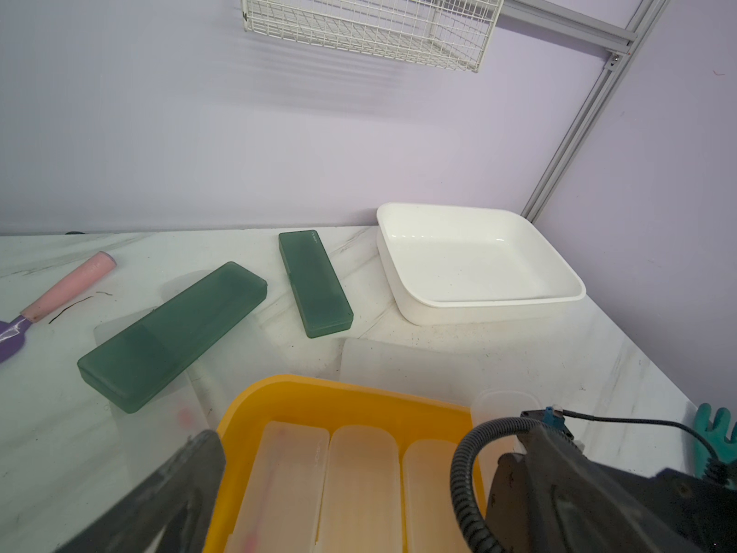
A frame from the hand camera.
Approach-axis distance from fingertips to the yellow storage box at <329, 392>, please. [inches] That'd be 6.7 inches.
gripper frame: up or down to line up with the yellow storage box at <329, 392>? Move the gripper down.
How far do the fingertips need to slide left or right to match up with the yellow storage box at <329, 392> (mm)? Looks like 54 millimeters to the left.
